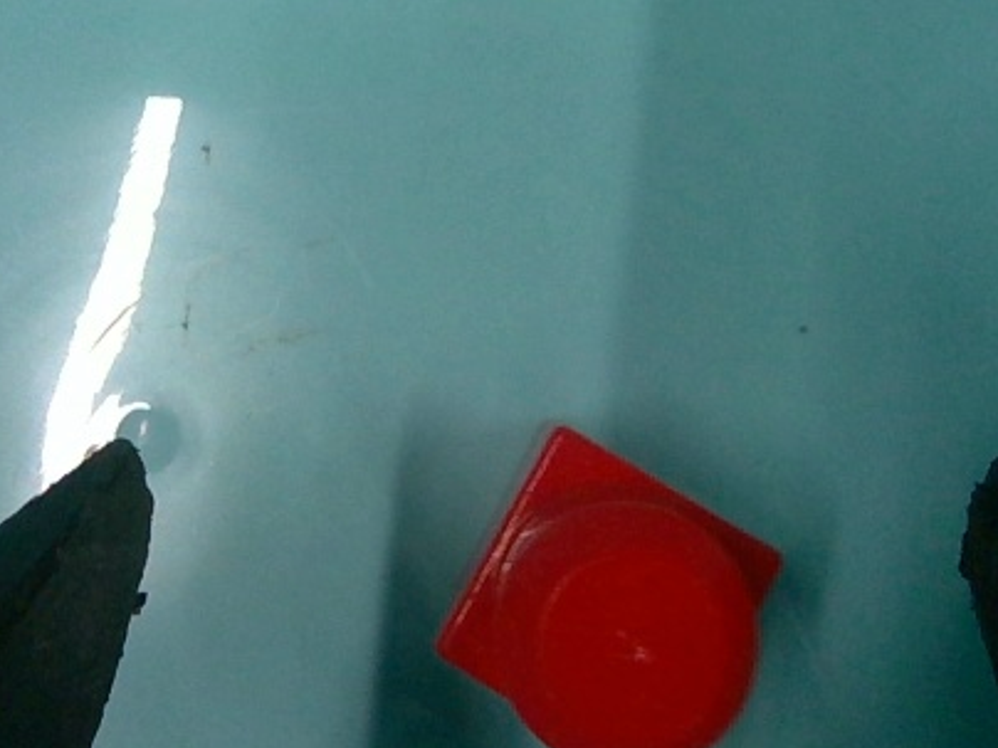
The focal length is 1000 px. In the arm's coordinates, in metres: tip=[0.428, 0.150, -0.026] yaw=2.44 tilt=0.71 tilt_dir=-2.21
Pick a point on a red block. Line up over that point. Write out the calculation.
Red block: pixel (608, 640)
Going straight down, the gripper lands at: (540, 475)
Gap right in the picture ≈ 0.007 m
Gap up in the picture ≈ -0.015 m
Picture right, in the arm's axes = (cos(yaw), sin(yaw)) = (cos(2.44), sin(2.44)) = (-0.764, 0.645)
Picture up, in the arm's axes = (-sin(yaw), cos(yaw)) = (-0.645, -0.764)
Move = gap right · picture right + gap up · picture up = 0.007 · (-0.764, 0.645) + (-0.015) · (-0.645, -0.764) = (0.004, 0.016) m
Target = tip + move = (0.428, 0.150) + (0.004, 0.016) = (0.432, 0.166) m
Distance to move = √(0.004² + 0.016²) = 0.016 m
Already lined up (within 0.02 m)? 0.016 < 0.02, so yes
